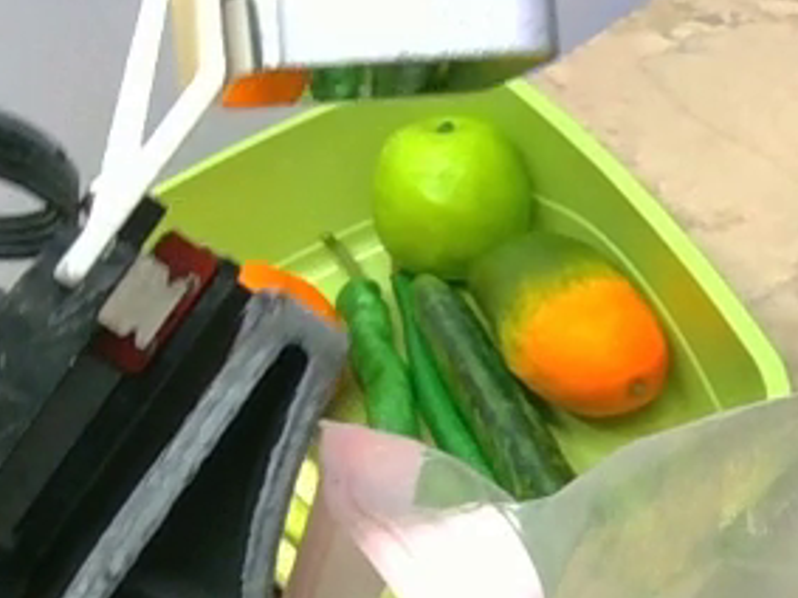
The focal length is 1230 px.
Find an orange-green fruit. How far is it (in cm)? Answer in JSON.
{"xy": [579, 334], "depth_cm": 50.5}
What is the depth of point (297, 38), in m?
0.152
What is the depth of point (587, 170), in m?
0.542
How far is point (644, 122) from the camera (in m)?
0.680
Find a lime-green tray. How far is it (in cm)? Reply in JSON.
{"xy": [272, 193], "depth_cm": 63.6}
